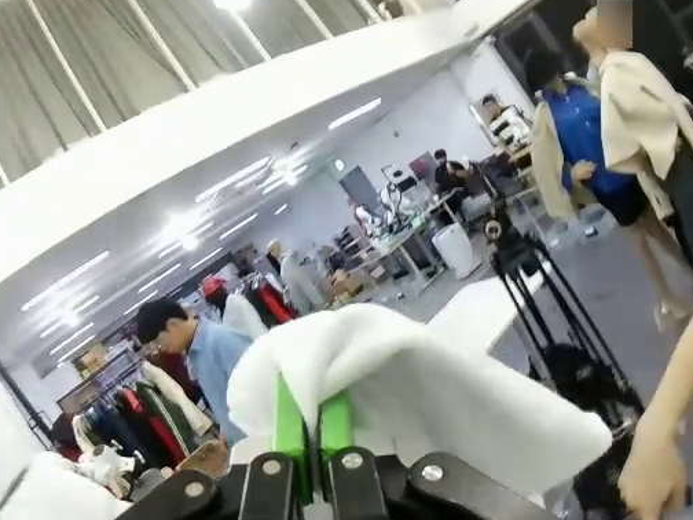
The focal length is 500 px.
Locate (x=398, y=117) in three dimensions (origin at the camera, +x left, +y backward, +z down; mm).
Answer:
(-662, -6193, -1821)

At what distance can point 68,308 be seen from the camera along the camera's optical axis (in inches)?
165.17

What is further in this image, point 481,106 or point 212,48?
point 481,106

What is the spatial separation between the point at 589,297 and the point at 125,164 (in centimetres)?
371.5

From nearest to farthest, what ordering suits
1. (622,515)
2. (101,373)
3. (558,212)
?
(622,515), (558,212), (101,373)

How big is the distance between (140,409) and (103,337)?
2161 millimetres

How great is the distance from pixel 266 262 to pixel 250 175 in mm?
1249

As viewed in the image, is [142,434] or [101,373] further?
[101,373]

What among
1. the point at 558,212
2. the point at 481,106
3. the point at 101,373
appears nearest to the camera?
the point at 558,212

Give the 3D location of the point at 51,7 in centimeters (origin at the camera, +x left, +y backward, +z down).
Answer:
(253.5, -338.8, -220.8)

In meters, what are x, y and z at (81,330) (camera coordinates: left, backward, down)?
(2.802, -4.738, 0.738)

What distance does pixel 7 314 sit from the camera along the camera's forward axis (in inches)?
136.35

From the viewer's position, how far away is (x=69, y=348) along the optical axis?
188.60 inches

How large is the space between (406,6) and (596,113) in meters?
4.113

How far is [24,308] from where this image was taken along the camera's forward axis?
363.0 centimetres

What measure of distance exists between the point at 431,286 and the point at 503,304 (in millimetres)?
4254

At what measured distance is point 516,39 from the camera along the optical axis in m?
5.920

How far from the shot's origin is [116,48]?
368.8 centimetres

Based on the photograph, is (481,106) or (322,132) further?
(481,106)

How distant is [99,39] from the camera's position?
3613 mm

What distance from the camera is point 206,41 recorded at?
4145 mm

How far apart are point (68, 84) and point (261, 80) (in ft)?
5.805

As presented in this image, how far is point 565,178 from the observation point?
2361 mm
